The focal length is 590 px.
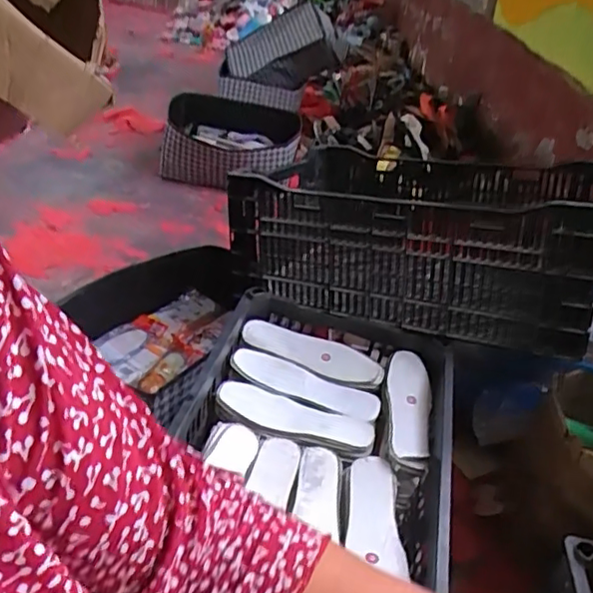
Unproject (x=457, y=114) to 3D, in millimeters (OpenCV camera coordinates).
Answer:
(614, -693, 2262)

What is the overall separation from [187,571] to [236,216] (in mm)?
875

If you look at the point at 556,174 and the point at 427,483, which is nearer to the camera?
the point at 427,483

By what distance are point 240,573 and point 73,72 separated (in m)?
1.281

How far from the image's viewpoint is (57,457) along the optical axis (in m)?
0.222

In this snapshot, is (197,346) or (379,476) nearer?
(379,476)

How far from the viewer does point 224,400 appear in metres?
0.860

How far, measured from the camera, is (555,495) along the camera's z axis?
0.866 metres

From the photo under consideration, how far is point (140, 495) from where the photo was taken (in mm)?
260

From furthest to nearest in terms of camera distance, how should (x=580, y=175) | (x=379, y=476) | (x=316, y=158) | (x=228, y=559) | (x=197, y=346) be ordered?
(x=316, y=158)
(x=197, y=346)
(x=580, y=175)
(x=379, y=476)
(x=228, y=559)

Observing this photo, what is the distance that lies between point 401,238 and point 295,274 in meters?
0.243

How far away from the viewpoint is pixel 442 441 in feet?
2.790

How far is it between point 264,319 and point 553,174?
625 mm

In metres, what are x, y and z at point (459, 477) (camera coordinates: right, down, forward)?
(0.300, 0.333, 1.091)

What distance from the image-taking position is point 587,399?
94.5 cm

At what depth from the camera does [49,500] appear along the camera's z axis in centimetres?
22.4

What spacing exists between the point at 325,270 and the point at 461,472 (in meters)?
0.447

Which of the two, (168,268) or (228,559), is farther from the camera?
(168,268)

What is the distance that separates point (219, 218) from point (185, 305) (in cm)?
57.8

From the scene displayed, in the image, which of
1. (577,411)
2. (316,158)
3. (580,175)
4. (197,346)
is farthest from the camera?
(316,158)

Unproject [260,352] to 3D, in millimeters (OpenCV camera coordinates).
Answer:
(-59, 91, 957)

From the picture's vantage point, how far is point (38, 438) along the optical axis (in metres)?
0.214

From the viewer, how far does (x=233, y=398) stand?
871 mm
